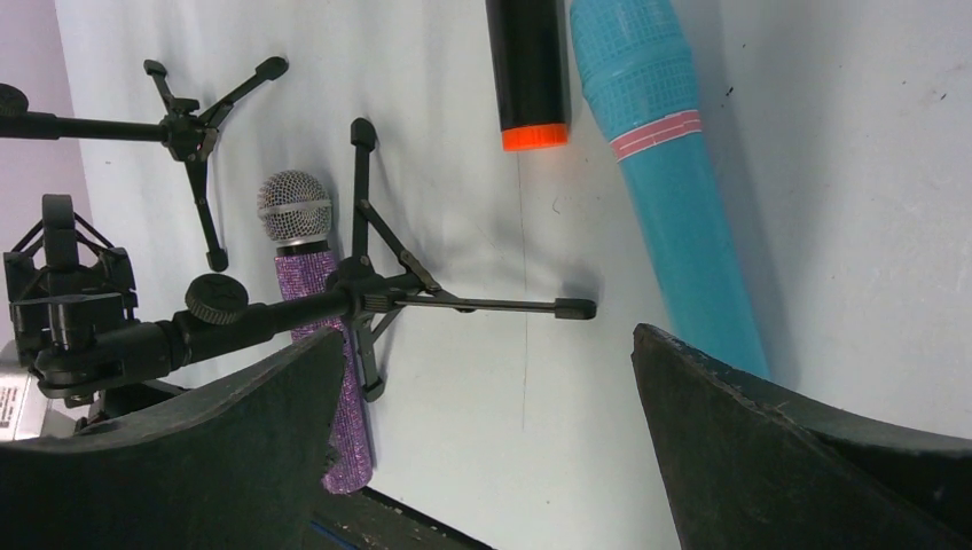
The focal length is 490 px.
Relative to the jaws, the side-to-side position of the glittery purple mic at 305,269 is 0.129 m left.
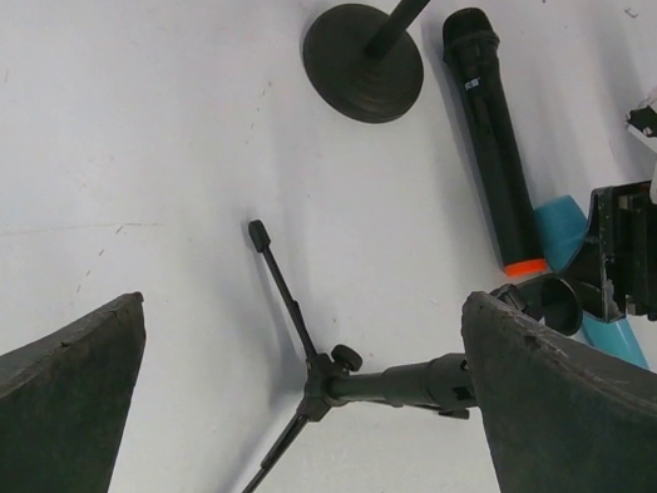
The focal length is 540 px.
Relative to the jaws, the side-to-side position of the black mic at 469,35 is 0.143 m right.
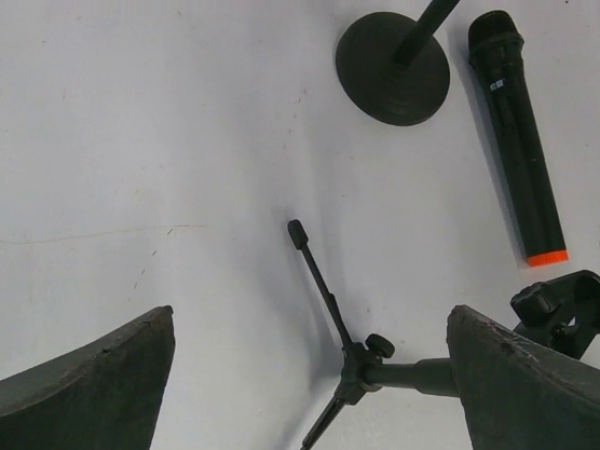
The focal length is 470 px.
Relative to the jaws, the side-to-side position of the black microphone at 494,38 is 0.167 m right.
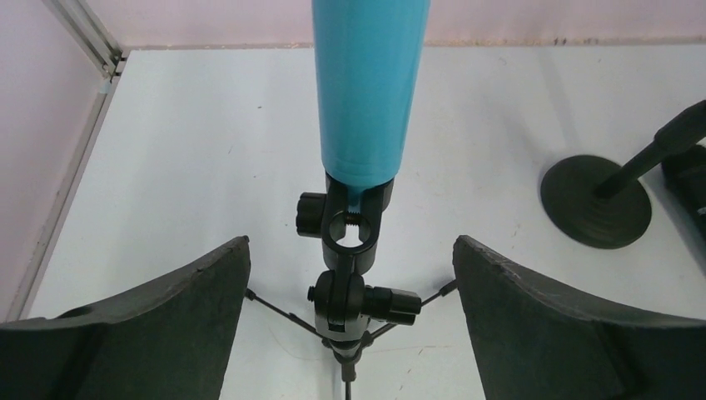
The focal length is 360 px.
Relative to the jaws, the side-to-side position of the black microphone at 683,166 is 0.343 m right.
